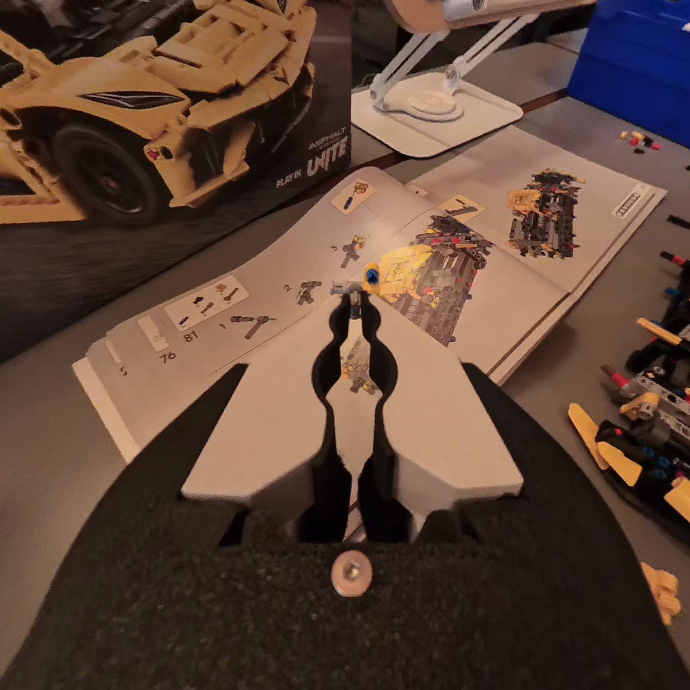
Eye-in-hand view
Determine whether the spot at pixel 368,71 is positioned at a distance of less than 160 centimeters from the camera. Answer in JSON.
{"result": false}
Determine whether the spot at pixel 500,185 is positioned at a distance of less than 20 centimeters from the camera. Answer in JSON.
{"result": false}
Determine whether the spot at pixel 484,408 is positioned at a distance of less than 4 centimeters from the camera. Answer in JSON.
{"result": false}
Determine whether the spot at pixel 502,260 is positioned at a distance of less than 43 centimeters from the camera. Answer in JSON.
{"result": true}
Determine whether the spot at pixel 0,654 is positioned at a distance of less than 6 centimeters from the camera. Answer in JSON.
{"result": false}
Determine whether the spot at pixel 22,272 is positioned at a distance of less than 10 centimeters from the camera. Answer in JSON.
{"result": false}
